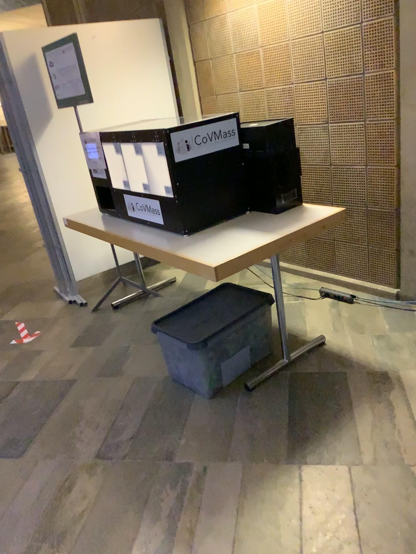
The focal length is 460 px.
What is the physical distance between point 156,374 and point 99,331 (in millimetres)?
743

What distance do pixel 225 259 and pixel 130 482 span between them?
0.97 metres

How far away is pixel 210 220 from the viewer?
2314mm

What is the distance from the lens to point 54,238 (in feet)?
11.5

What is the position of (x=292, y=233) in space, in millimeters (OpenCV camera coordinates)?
(388, -169, 2082)

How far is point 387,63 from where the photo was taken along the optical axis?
2373mm

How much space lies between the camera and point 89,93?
303cm

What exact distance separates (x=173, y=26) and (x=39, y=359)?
2599mm

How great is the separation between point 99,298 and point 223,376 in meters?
1.58

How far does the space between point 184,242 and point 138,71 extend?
2.04 m

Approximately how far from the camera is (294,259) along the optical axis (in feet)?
11.3

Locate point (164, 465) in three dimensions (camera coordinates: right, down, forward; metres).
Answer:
(-0.17, 0.80, 1.88)

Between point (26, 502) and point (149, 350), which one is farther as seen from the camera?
point (149, 350)

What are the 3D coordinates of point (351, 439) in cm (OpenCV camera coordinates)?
(58, 68, 185)

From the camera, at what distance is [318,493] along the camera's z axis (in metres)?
1.64

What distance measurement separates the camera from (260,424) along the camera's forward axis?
6.59 feet

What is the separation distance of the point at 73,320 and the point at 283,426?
6.14 ft

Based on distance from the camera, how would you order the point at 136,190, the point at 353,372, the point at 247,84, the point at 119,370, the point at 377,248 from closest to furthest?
the point at 353,372
the point at 136,190
the point at 119,370
the point at 377,248
the point at 247,84

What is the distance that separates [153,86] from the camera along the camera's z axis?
3672 millimetres

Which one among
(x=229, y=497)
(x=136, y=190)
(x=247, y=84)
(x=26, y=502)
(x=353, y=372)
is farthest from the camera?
(x=247, y=84)

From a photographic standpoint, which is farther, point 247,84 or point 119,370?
point 247,84

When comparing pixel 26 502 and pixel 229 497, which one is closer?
pixel 229 497

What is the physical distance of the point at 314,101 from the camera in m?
2.79
